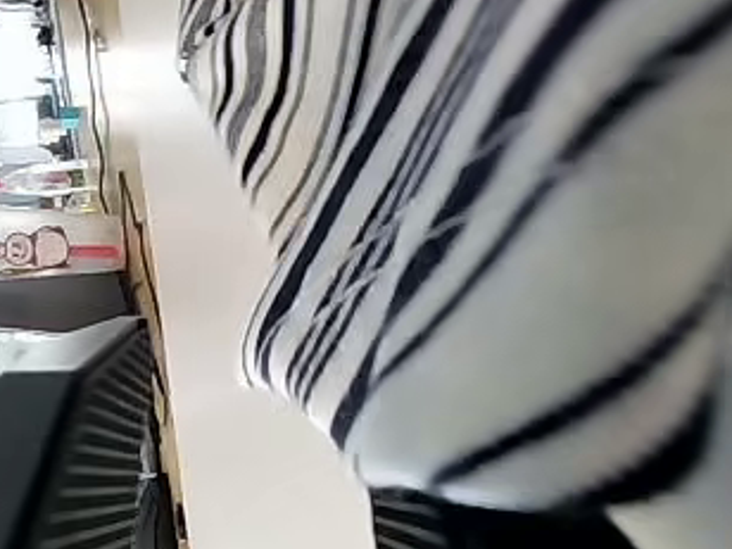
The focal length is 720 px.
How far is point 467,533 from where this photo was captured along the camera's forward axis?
64 mm

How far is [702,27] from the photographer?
0.06m

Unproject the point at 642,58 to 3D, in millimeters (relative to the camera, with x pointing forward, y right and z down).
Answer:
(60, 21, -17)

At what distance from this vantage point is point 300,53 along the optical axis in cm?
10.6

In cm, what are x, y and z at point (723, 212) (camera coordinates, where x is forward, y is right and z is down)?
(6.0, 2.7, -0.5)

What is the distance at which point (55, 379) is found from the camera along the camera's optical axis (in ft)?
0.23

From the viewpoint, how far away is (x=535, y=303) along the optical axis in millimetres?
69

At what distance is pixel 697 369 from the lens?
65mm

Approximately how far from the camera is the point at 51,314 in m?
0.65

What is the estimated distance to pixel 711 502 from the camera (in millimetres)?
74

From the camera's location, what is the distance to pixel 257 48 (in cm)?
11.6

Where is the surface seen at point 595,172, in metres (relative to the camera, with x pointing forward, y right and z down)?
(0.064, 0.019, -0.009)
